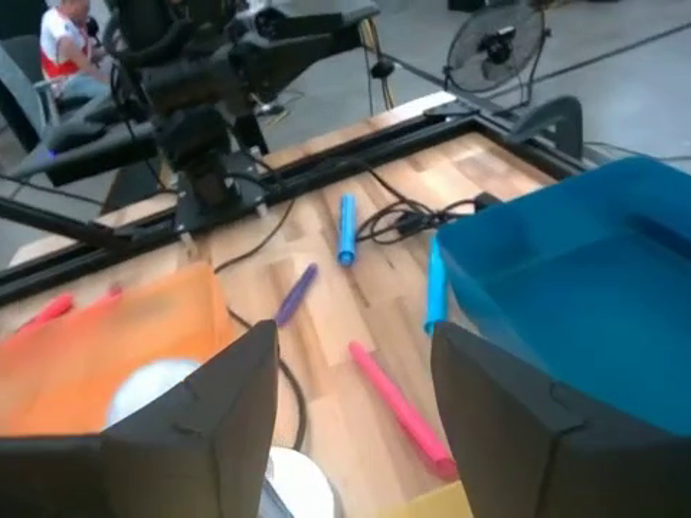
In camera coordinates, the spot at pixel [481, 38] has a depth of 2.6 m.
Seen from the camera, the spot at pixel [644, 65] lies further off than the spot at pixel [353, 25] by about 2.0 m.
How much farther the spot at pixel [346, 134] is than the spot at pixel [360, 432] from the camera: 0.4 m.
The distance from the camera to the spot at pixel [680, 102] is 2.3 m.
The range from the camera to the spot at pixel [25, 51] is 3.8 m.
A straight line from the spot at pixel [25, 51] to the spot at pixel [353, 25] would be 4.2 m long.
